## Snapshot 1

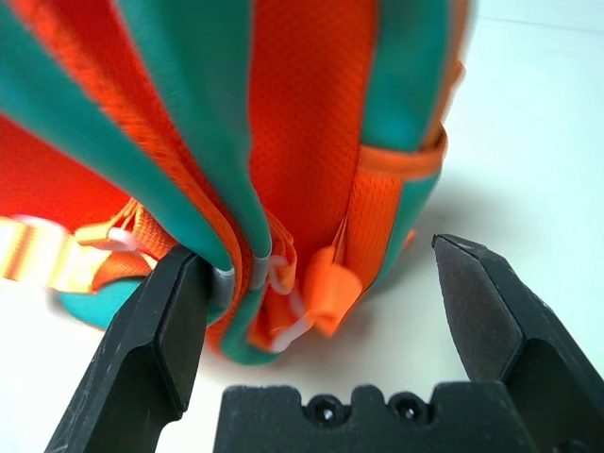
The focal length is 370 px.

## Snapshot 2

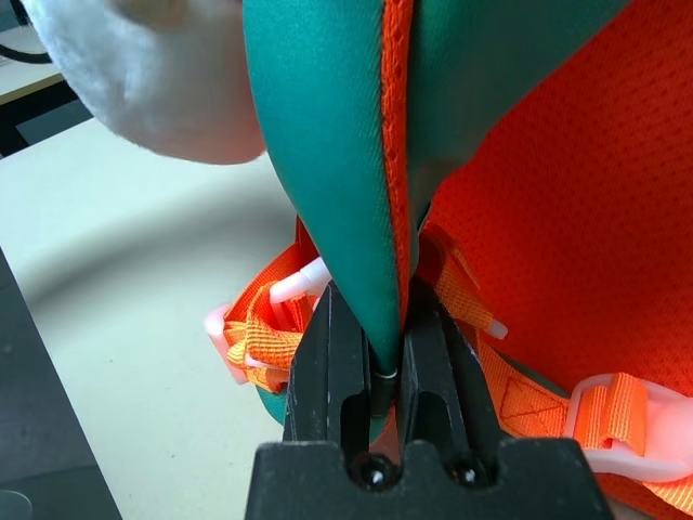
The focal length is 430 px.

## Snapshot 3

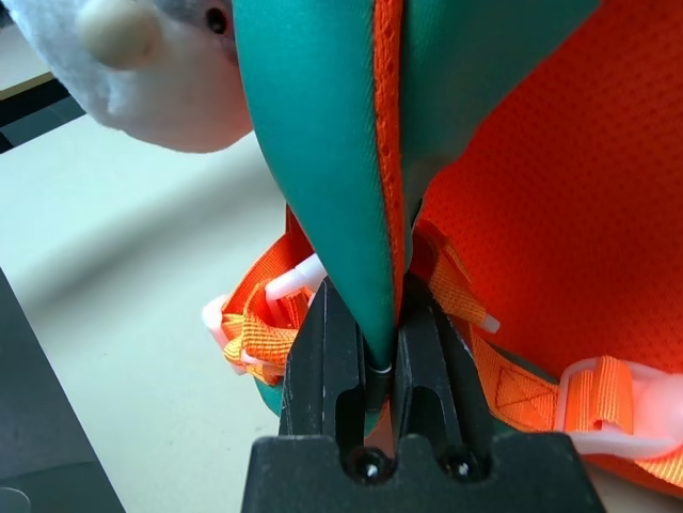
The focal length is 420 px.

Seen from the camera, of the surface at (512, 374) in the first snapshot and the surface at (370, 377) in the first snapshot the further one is the surface at (370, 377) in the first snapshot.
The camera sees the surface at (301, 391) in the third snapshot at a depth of 3.1 in.
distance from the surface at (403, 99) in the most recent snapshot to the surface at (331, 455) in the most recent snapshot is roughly 2.3 in
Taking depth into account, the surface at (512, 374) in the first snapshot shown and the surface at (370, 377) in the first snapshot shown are 5.2 in apart.
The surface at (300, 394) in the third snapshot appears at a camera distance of 3.1 in.
